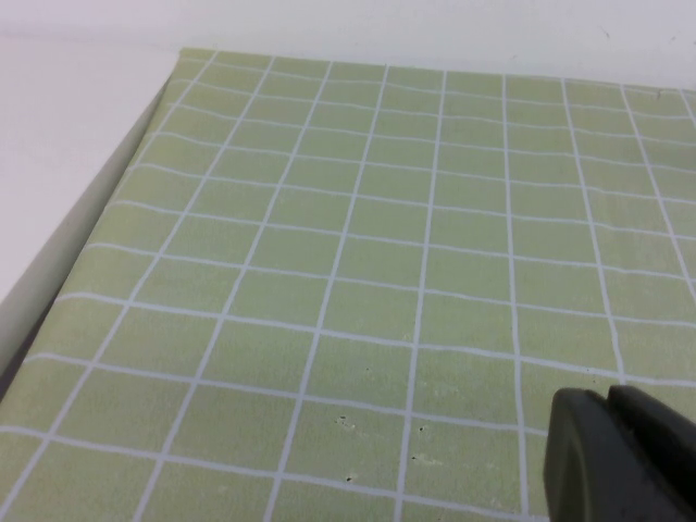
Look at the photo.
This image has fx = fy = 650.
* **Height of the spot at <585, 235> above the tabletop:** 0 inches
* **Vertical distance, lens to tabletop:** 10 inches
